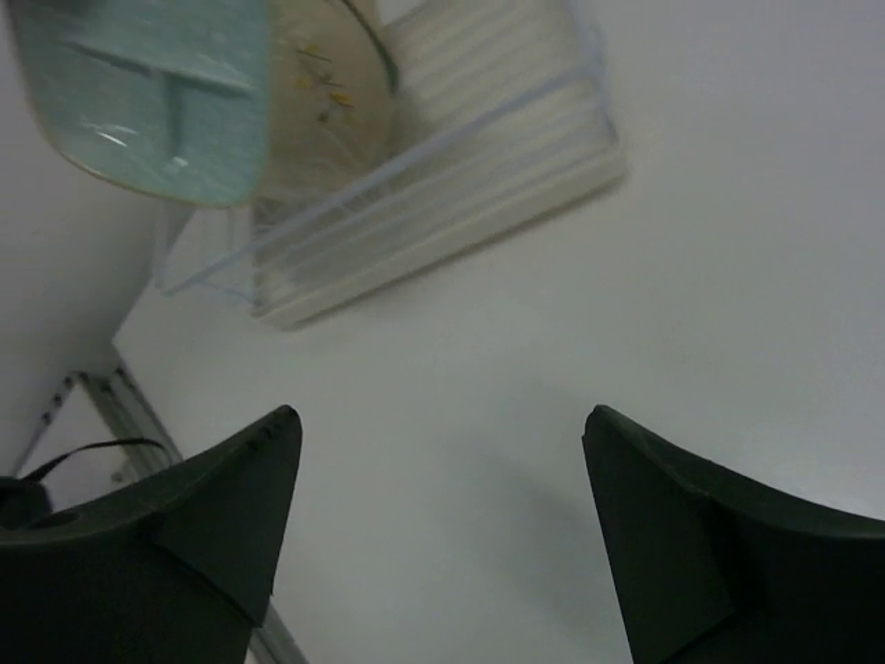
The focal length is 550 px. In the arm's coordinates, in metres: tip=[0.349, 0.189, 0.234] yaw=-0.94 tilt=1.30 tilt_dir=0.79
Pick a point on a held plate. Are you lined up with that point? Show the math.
Held plate: at (145, 90)
Spot straight below the gripper: (640, 504)
Error right in the picture: about -0.174 m
Error up in the picture: about 0.204 m
Picture right, in the arm's axes = (cos(yaw), sin(yaw)) = (cos(-0.94), sin(-0.94)) = (0.590, -0.808)
Picture up, in the arm's axes = (-sin(yaw), cos(yaw)) = (0.808, 0.590)
Move = error right * picture right + error up * picture up = -0.174 * (0.590, -0.808) + 0.204 * (0.808, 0.590) = (0.062, 0.261) m
Goal = tip + move = (0.349, 0.189) + (0.062, 0.261) = (0.411, 0.450) m
Distance to move = sqrt(0.062^2 + 0.261^2) = 0.268 m
Lined up (within 0.02 m)? 0.268 >= 0.02, so no
